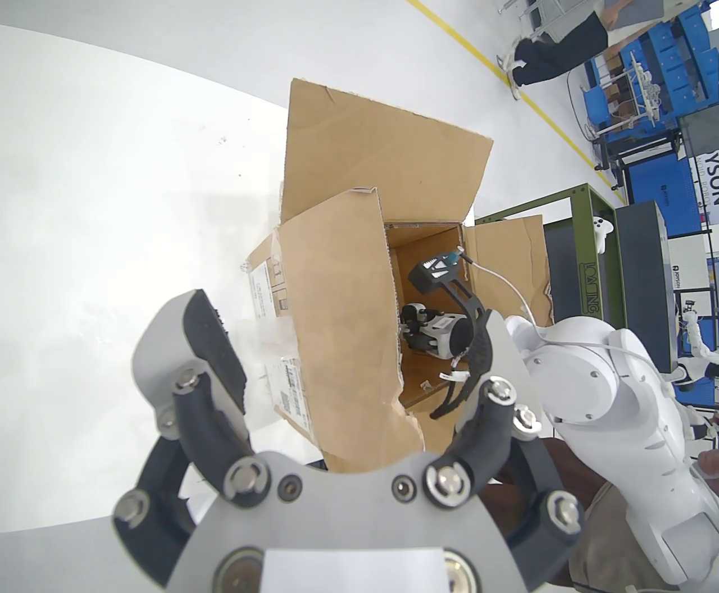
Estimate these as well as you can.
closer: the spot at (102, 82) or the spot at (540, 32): The spot at (102, 82).
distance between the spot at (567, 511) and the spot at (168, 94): 0.55 meters.
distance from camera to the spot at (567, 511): 0.06 meters.
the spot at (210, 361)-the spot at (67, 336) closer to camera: The spot at (210, 361).
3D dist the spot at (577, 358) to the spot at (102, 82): 0.62 meters.
